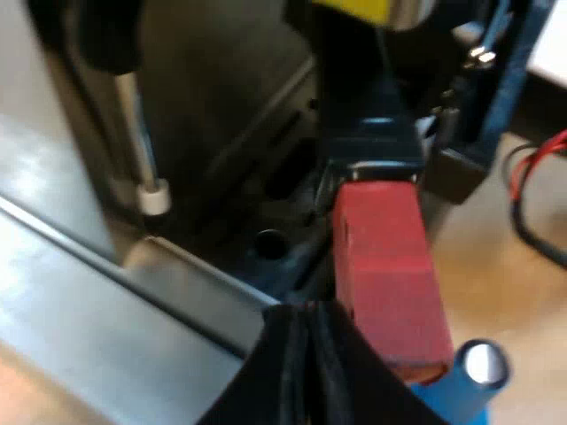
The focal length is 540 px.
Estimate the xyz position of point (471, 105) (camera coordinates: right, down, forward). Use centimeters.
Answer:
(6.2, -4.1, 18.6)

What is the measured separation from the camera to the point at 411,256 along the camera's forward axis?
0.384 feet

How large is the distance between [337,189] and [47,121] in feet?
0.811

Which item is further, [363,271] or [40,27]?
[40,27]

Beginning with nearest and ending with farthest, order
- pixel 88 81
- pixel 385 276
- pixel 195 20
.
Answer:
pixel 385 276 < pixel 88 81 < pixel 195 20

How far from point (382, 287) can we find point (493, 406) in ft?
0.729

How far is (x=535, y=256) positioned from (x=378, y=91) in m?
0.262

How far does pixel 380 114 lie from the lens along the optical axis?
0.457 feet

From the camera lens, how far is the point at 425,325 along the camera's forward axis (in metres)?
0.110

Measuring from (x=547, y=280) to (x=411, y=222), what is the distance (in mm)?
269

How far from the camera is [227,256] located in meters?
0.273

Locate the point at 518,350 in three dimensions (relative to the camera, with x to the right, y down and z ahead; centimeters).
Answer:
(13.4, 7.3, 31.8)

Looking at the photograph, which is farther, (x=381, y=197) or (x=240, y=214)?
(x=240, y=214)

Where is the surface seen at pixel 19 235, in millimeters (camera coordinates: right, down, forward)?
(-138, 5, 277)

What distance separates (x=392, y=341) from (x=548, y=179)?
34.6 centimetres

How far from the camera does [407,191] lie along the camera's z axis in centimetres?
12.7

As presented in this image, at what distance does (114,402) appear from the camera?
23.1cm

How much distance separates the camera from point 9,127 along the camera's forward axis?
316 millimetres

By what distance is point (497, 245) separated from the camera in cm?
36.2

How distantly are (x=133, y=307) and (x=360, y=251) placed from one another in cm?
17.0

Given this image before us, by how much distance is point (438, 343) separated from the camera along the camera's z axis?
10.8 centimetres

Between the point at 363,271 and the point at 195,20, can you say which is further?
the point at 195,20

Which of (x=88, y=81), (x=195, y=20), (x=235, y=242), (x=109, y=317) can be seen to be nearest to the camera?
(x=88, y=81)
